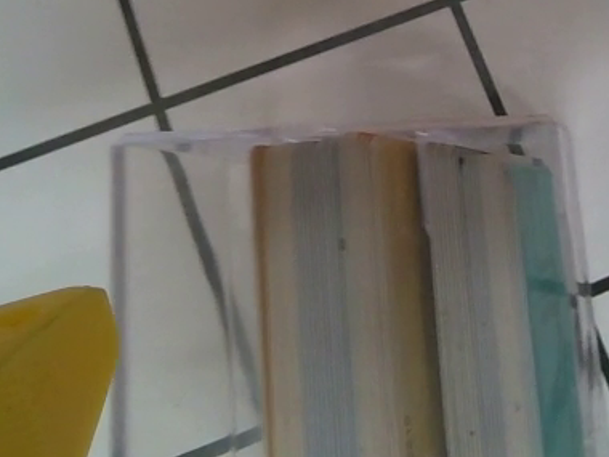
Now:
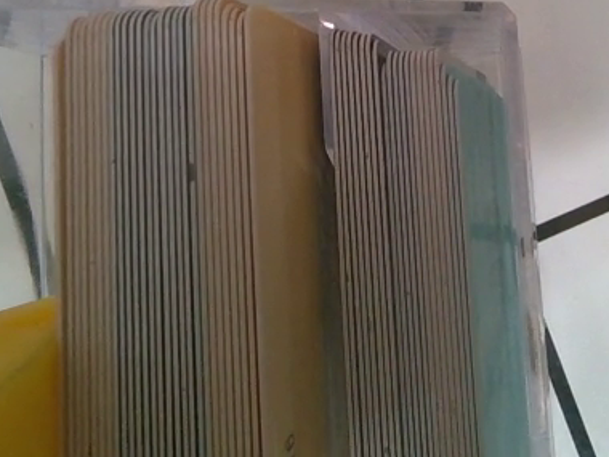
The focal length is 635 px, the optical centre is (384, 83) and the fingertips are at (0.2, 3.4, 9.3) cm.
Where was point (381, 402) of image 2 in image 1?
[467, 399]
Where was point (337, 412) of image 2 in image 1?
[438, 405]
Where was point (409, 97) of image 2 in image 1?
[481, 185]
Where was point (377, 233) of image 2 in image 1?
[461, 283]
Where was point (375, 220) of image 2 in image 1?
[460, 274]
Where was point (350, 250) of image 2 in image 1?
[442, 295]
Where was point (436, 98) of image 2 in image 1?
[501, 185]
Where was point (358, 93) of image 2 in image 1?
[445, 185]
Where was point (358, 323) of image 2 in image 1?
[450, 345]
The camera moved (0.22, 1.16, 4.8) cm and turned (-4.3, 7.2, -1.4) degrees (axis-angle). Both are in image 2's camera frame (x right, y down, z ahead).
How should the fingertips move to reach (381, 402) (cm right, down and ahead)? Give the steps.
Match in image 1: (467, 399)
Lens distortion: small
Without the rotation = (467, 399) rotated by (4.3, -7.2, 1.4) degrees = (378, 340)
Disparity in y = 340 − 402 = -62 px
Pixels from centre = 340 − 83 = 257 px
Depth = (focal length × move down − pixels from centre × move ahead) ÷ disparity = (635 × 1.16 − 257 × 4.8) ÷ (-62) = (736.6 − 1233.6) ÷ (-62) = -497 ÷ (-62) = 8.0 cm
Right of the camera = (x − centre x) × depth ÷ focal length = (381 − 384) × 8.0 ÷ 635 = 0.0 cm
Down from the camera = (y − centre y) × depth ÷ focal length = (402 − 83) × 8.0 ÷ 635 = 4.0 cm
Offset = (right, down, depth) − fingertips = (0.0, 4.0, 8.0) − (0.2, 3.4, 9.3) = (-0.2, 0.6, -1.3) cm
Is that point where the fingertips would close? yes
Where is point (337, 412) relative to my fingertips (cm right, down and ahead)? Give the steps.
Match in image 1: (438, 405)
Lens distortion: small
Without the rotation = (438, 405) rotated by (4.3, -7.2, 1.4) degrees = (351, 347)
Disparity in y = 347 − 412 = -65 px
Pixels from centre = 347 − 83 = 264 px
Depth = (focal length × move down − pixels from centre × move ahead) ÷ disparity = (635 × 1.16 − 264 × 4.8) ÷ (-65) = (736.6 − 1267.2) ÷ (-65) = -530.6 ÷ (-65) = 8.2 cm
Right of the camera = (x − centre x) × depth ÷ focal length = (337 − 384) × 8.2 ÷ 635 = -0.6 cm
Down from the camera = (y − centre y) × depth ÷ focal length = (412 − 83) × 8.2 ÷ 635 = 4.2 cm
Offset = (right, down, depth) − fingertips = (-0.6, 4.2, 8.2) − (0.2, 3.4, 9.3) = (-0.8, 0.8, -1.1) cm
Is that point where the fingertips would close? yes
